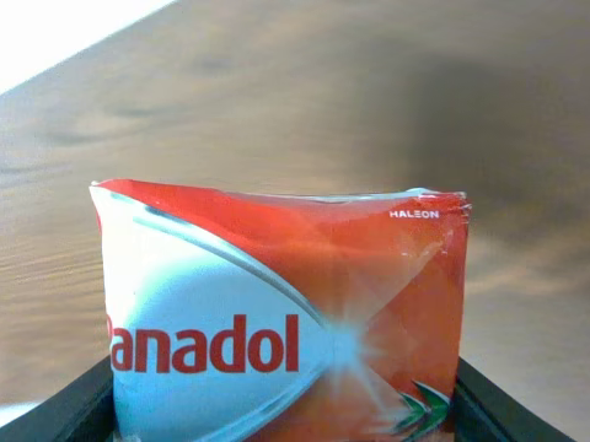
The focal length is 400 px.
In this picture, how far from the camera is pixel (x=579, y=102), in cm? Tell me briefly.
In camera coordinates, pixel (x=579, y=102) has a depth of 24.0 cm.

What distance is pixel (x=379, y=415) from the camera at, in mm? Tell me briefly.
The camera sees pixel (x=379, y=415) at a depth of 70 mm.

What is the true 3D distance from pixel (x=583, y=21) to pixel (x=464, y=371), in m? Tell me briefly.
A string stretched from pixel (x=583, y=21) to pixel (x=464, y=371) would measure 0.273 m.

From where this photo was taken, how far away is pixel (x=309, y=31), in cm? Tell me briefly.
The distance between the lens and pixel (x=309, y=31) is 31.9 cm.

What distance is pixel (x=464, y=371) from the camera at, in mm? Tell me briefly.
From where the picture was taken, pixel (x=464, y=371) is about 75 mm away.

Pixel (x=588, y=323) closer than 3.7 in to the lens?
no

